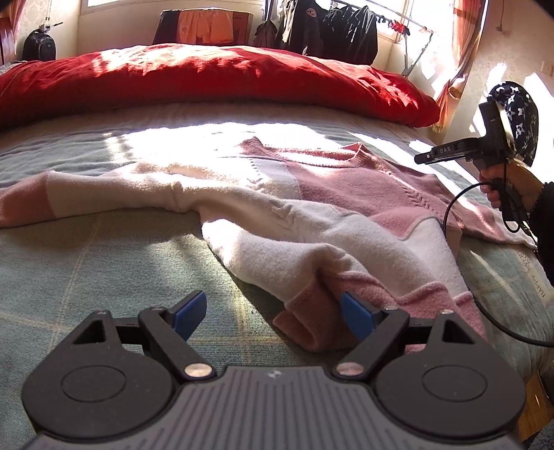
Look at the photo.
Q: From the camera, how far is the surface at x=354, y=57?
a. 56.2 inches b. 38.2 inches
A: a. 56.2 inches
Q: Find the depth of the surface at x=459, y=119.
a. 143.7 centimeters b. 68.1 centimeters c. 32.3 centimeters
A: a. 143.7 centimeters
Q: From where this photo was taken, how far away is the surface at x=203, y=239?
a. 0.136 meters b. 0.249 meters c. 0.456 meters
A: b. 0.249 meters
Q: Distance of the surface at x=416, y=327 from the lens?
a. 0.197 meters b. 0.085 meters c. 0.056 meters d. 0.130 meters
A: b. 0.085 meters
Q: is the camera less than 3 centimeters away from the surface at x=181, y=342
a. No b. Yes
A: a. No
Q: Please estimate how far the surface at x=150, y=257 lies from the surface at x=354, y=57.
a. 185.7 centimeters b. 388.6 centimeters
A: a. 185.7 centimeters
